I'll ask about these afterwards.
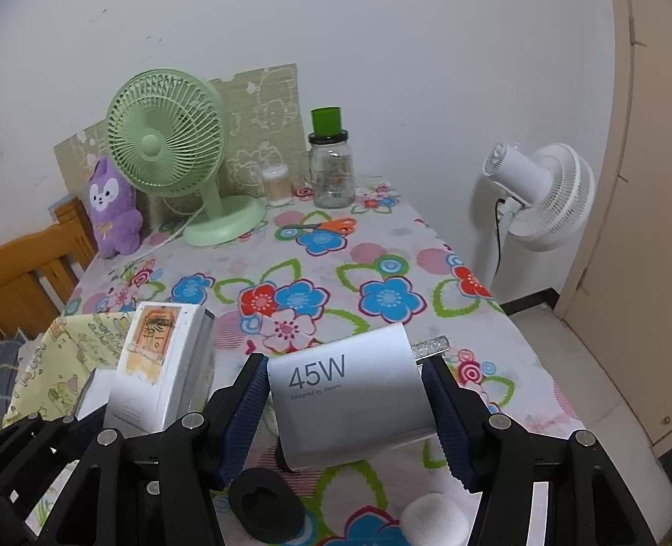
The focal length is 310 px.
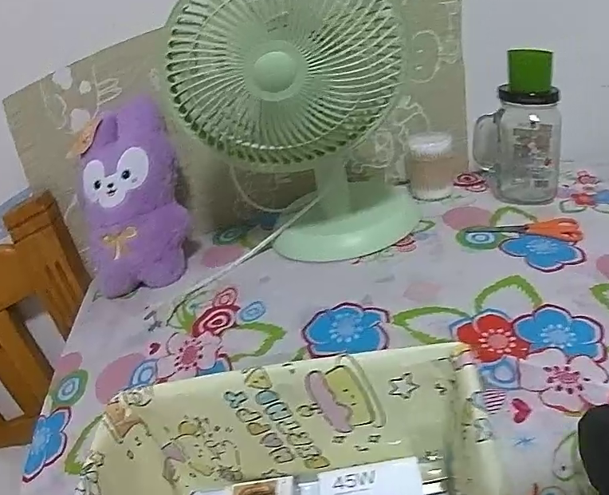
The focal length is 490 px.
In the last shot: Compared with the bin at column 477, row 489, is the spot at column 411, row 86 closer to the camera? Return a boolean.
False
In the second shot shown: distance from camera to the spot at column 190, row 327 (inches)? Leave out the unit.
18.9
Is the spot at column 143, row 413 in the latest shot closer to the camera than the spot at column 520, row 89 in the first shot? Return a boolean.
True
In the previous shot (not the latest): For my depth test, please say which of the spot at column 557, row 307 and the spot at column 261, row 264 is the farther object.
spot at column 557, row 307
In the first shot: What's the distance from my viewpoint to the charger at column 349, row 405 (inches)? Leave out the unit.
3.9
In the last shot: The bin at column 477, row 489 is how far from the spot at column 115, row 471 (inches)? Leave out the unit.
7.2
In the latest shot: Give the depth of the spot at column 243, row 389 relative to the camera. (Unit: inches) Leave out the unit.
9.5
